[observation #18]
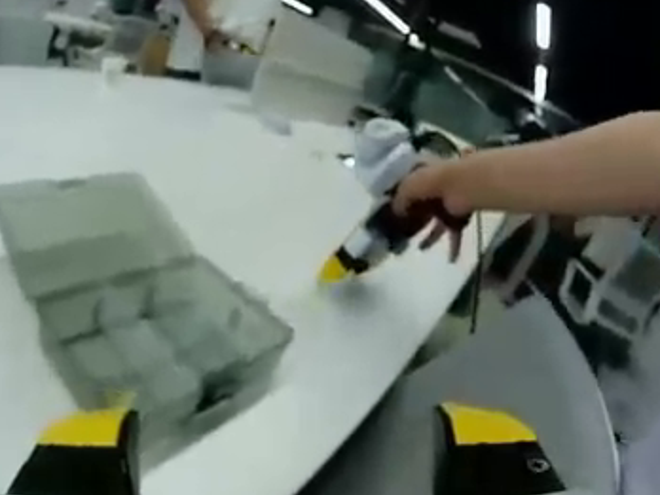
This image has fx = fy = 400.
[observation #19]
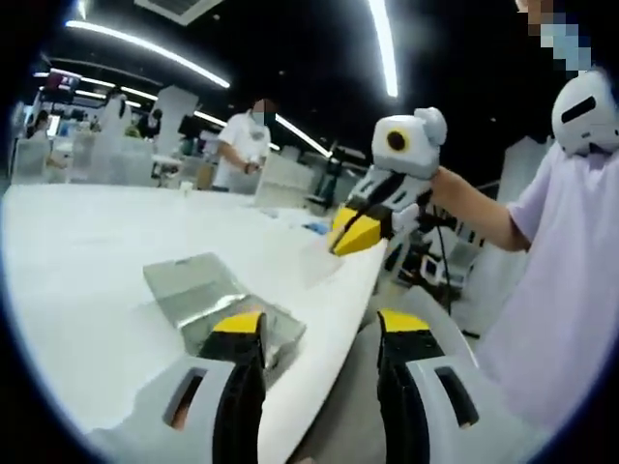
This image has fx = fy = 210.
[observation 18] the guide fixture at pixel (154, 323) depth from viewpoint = 31.3cm
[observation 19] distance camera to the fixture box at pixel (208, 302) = 27.6cm
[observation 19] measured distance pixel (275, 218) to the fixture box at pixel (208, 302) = 93.0cm
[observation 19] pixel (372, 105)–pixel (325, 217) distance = 288.5cm
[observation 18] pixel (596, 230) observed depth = 221.8cm
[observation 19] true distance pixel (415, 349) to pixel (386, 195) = 18.0cm
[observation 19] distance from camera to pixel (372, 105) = 336.9cm
